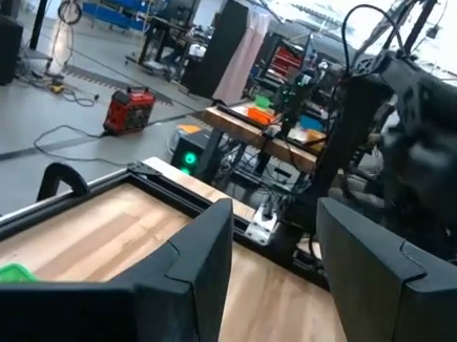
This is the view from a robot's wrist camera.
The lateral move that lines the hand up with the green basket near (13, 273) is 10.6 inches to the left.
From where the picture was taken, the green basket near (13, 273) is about 14.5 inches away.
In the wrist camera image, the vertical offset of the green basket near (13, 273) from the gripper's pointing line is 7.5 inches down.
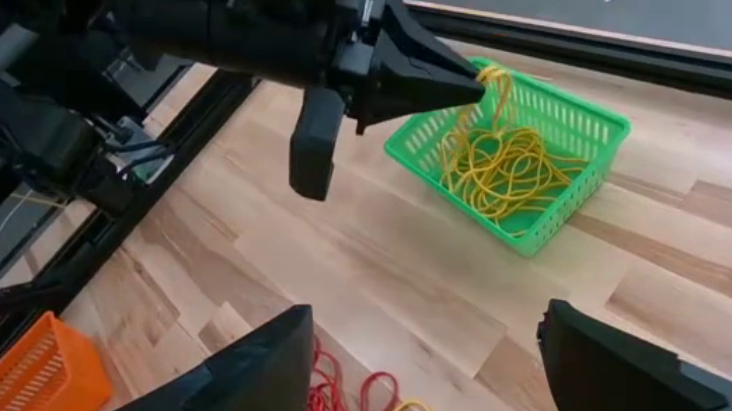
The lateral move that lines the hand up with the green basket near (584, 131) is 5.2 inches to the right.
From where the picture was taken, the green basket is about 13.0 inches away.
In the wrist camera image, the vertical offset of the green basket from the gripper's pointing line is 0.7 inches up.
